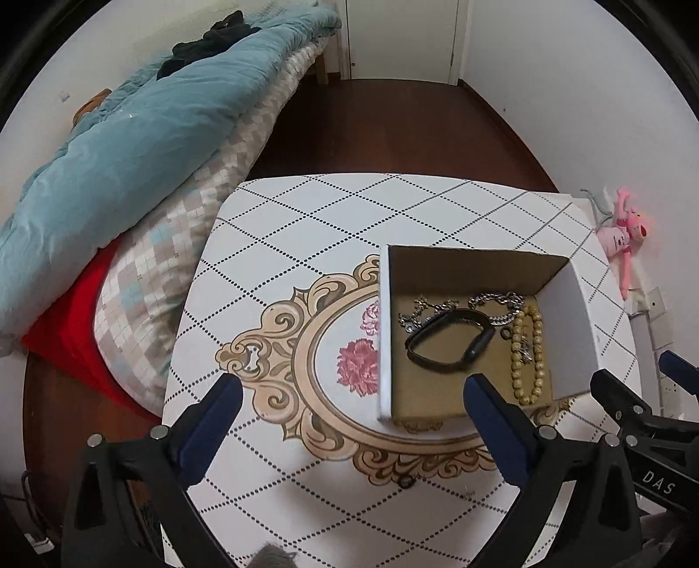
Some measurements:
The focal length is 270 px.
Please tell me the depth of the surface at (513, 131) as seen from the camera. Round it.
1.04 m.
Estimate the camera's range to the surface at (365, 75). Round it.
1.51 m.
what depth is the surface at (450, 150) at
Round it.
1.05 m.
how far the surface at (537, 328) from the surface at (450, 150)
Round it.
1.13 m.
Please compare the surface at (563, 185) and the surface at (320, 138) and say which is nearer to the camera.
The surface at (563, 185).
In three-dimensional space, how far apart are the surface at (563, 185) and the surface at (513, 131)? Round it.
0.51 m.
